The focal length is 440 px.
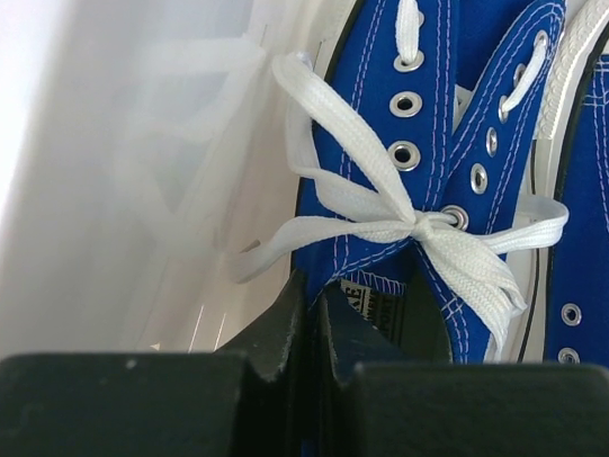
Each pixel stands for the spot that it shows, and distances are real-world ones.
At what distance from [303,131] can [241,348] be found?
7.6 centimetres

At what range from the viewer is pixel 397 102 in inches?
5.57

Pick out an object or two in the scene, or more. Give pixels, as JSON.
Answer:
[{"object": "white laces", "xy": [422, 226]}]

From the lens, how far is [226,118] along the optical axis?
174 millimetres

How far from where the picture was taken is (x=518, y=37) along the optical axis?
0.496ft

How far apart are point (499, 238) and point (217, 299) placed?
11.2 centimetres

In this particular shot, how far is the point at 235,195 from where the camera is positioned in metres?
0.183

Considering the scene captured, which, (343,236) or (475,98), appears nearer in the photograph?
(343,236)

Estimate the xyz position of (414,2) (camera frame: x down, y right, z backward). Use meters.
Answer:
(-0.077, 0.038, -0.147)

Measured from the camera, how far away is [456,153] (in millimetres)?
139

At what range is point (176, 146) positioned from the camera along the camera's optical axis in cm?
16.4

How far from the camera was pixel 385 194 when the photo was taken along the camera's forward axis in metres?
0.120

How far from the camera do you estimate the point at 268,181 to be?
183 millimetres

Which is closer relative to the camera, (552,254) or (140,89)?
(140,89)

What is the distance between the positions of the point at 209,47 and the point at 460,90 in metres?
0.093

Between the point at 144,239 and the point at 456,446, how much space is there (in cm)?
15.2

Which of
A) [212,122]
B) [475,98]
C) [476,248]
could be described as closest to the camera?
[476,248]

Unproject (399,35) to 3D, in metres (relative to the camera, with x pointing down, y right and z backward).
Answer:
(-0.065, 0.032, -0.145)
